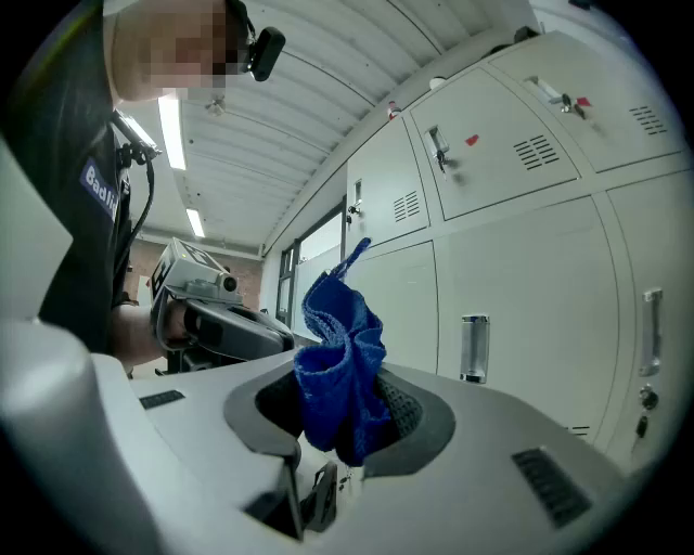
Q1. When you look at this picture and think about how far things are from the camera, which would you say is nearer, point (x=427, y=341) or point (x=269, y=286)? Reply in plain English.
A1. Point (x=427, y=341) is closer.

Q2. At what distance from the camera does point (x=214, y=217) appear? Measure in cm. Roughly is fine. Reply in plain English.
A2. Depth: 272 centimeters.

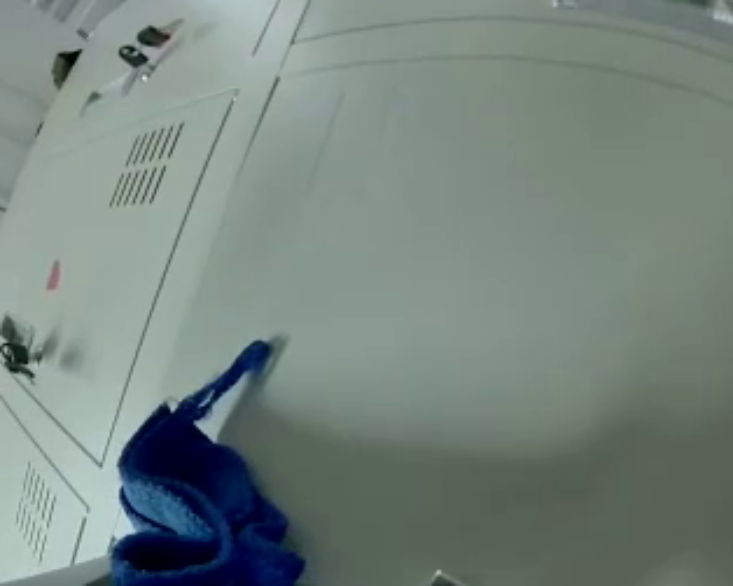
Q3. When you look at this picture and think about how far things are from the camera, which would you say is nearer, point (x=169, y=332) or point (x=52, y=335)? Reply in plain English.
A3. Point (x=169, y=332) is closer.

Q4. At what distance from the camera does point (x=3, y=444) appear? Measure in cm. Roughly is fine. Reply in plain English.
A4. Depth: 19 centimeters.

